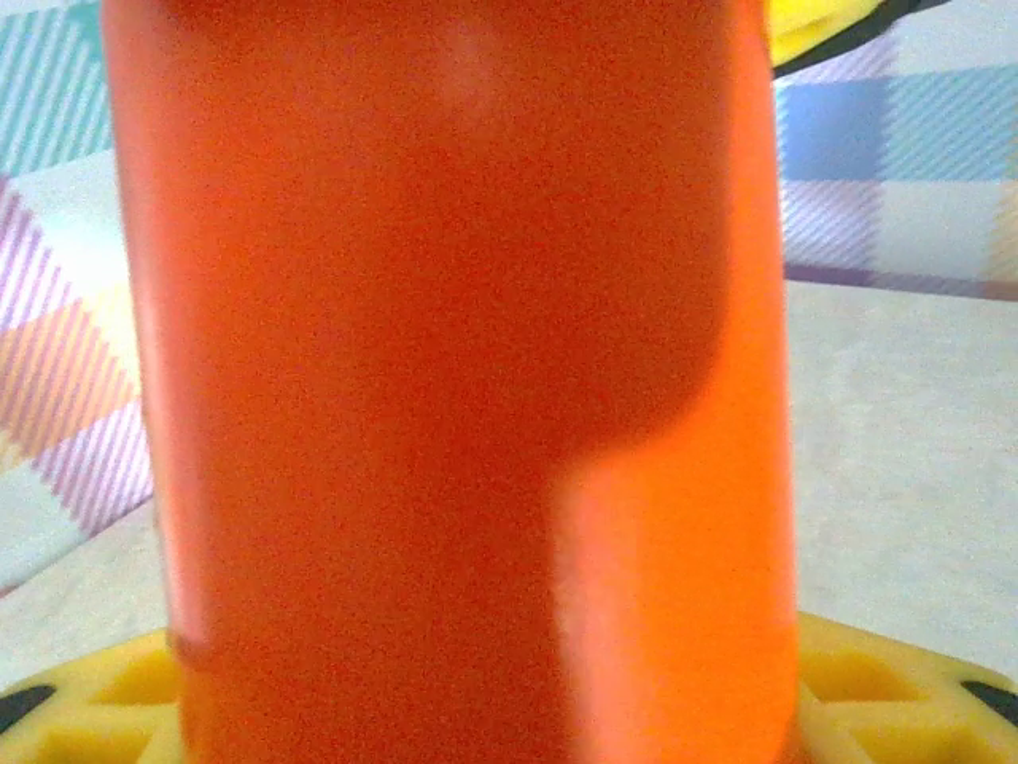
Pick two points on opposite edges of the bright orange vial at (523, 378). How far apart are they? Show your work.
Physical size ≈ 5.6 cm
Edge pixels: (144, 394), (785, 367)
Size in the image = √((785 − 144)² + (394 − 367)²) = 642 px
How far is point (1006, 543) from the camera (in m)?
0.315
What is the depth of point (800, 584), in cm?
32.0
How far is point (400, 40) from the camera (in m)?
0.044
